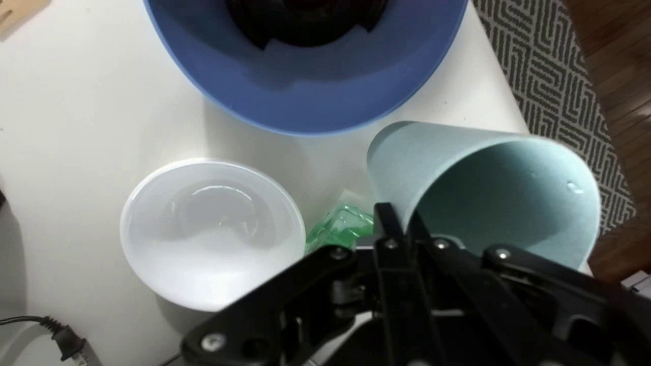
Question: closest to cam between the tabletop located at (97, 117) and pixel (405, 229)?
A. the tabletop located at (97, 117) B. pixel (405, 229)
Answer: B.

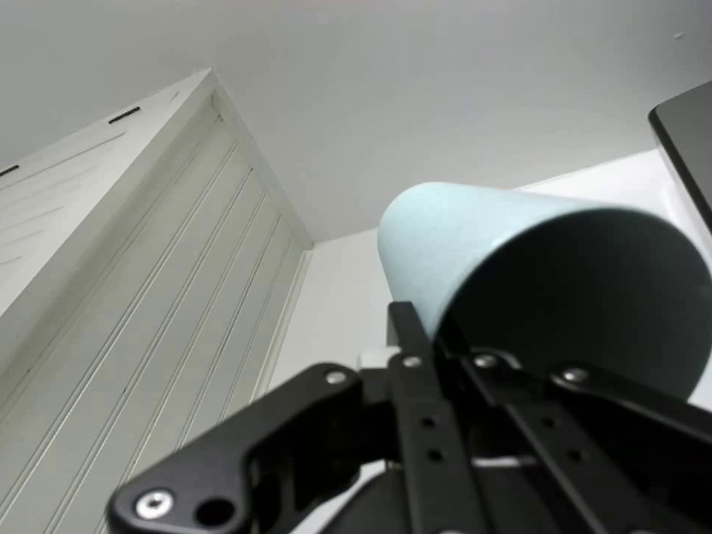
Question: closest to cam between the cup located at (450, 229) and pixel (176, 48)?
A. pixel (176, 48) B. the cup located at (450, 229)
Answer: B.

